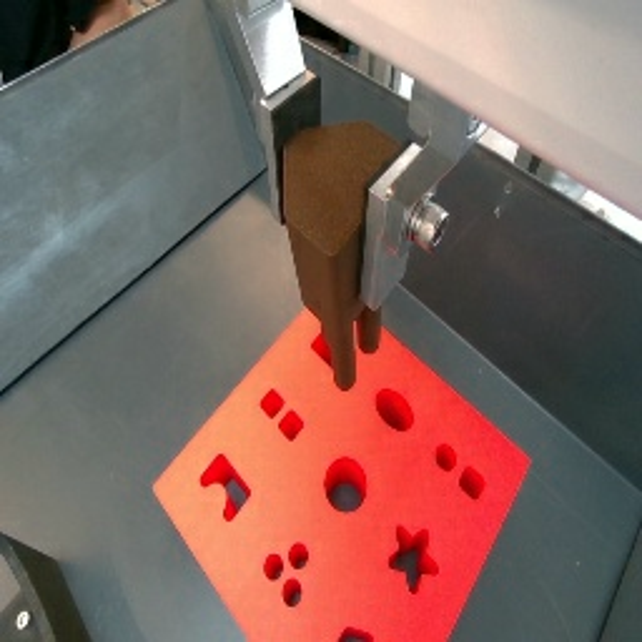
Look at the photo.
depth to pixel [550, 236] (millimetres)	318
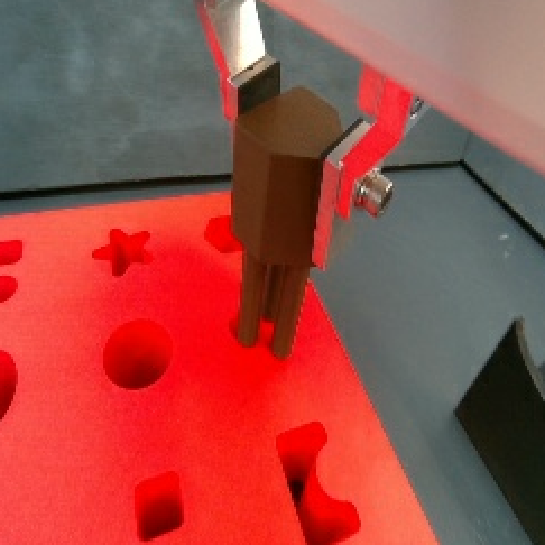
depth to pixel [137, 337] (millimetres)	199
